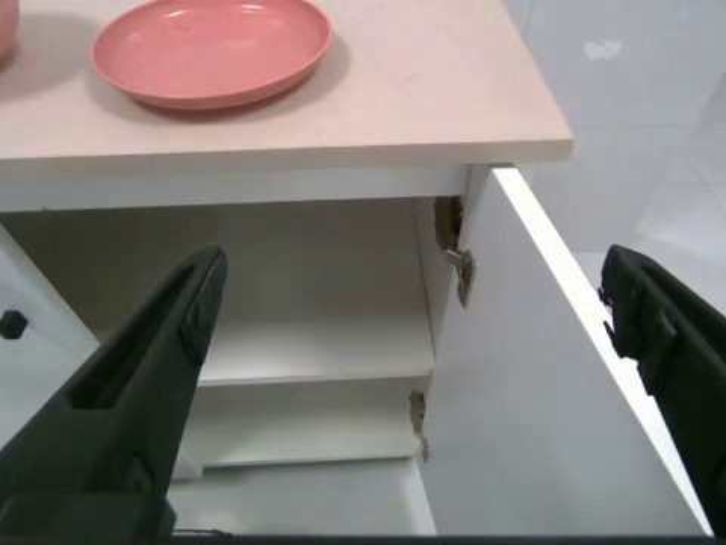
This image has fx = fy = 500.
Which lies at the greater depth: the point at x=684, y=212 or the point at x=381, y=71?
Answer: The point at x=684, y=212
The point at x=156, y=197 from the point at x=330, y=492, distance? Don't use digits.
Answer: Seventy-one centimetres
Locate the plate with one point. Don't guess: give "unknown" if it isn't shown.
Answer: x=210, y=49
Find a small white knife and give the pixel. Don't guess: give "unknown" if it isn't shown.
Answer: unknown
